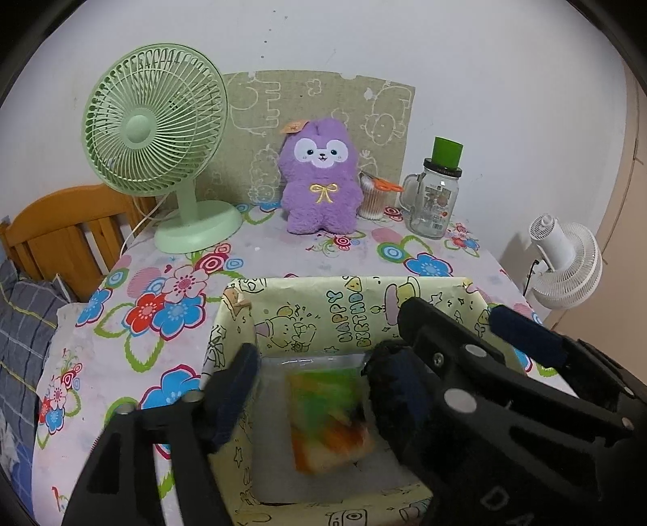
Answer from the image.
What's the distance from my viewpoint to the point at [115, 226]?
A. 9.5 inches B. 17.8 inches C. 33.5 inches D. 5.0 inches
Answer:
B
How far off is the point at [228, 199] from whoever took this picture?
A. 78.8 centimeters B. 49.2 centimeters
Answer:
B
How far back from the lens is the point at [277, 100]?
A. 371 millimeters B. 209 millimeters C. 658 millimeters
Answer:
A
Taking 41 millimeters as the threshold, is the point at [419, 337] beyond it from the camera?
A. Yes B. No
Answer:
A
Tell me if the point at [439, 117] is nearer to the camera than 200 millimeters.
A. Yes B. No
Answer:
B
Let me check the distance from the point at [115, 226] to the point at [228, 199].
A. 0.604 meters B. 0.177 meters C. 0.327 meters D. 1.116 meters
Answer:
C
